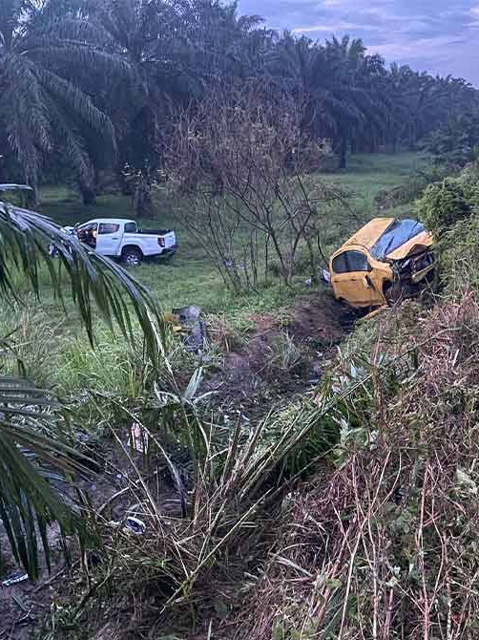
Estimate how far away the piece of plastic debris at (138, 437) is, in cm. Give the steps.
Edge pixels: (139, 423), (138, 452)
True span: about 22.9 cm
Span in pixels = sqrt((139 - 138)^2 + (452 - 423)^2) = 29 px
Focal length: about 640 px
Depth = focal length * true span / span in pixels = 640 * 22.9 / 29 = 505.4 cm
